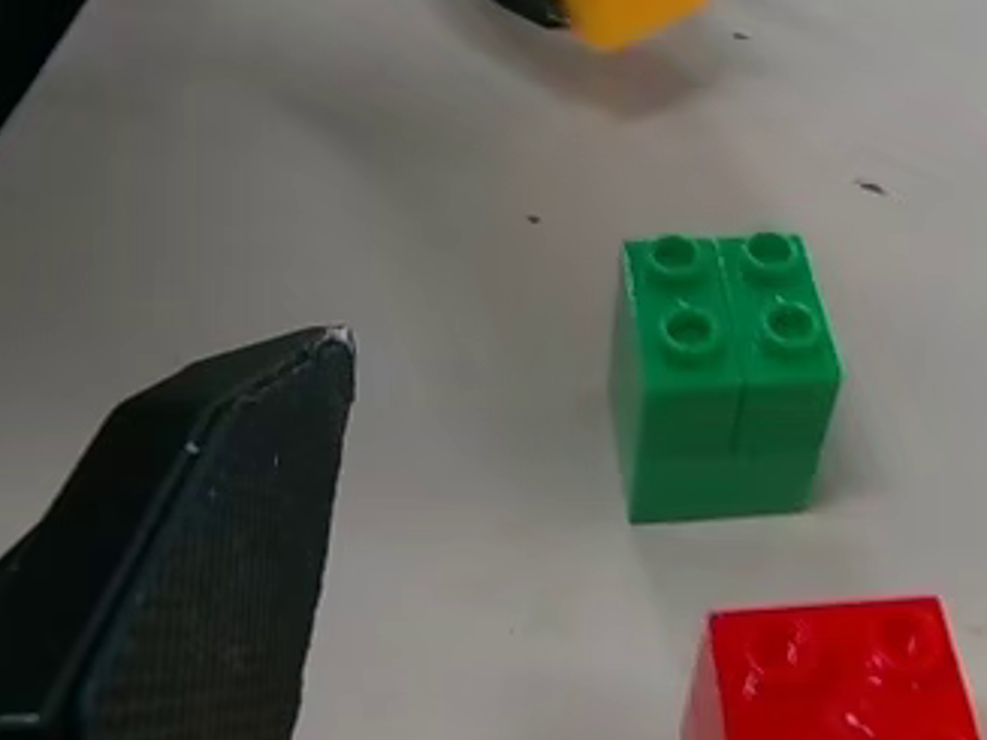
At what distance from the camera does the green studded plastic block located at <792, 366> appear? Roughly 182 mm
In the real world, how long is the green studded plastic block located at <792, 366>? Roughly 36 mm
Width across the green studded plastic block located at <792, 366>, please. Roughly 14 mm
